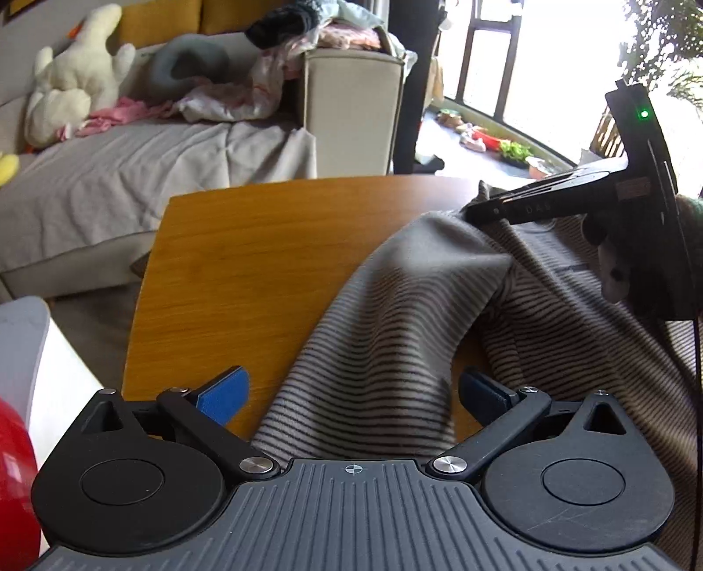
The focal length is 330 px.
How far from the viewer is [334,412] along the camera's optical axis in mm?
140

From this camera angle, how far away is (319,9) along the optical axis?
0.530 m

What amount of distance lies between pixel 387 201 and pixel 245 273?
161 mm

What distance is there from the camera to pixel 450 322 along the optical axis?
162 millimetres

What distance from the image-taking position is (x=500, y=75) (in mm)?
2349

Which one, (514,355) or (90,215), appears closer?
(514,355)

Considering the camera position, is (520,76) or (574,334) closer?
(574,334)

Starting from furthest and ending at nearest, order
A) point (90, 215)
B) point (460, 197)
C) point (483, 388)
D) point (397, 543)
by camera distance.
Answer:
1. point (90, 215)
2. point (460, 197)
3. point (483, 388)
4. point (397, 543)

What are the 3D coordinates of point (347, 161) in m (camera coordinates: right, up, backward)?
(-0.012, 0.327, -0.788)

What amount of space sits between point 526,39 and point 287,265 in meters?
3.083

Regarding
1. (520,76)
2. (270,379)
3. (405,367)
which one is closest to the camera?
(405,367)

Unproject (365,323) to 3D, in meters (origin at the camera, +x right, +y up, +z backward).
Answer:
(0.007, -0.017, -0.174)

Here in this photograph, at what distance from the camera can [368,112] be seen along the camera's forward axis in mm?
714

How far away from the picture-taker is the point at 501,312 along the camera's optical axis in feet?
0.597

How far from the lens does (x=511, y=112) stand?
2389mm

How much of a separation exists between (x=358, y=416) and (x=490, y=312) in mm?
102

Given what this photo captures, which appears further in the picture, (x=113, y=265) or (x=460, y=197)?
(x=113, y=265)

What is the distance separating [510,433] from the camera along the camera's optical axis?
2.72 inches

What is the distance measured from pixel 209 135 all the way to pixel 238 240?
1.959 feet

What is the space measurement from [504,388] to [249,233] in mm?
222

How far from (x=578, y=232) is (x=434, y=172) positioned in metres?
1.622

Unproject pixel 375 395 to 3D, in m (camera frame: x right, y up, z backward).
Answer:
(0.010, -0.045, -0.138)

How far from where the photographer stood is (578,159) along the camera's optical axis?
73.23 inches
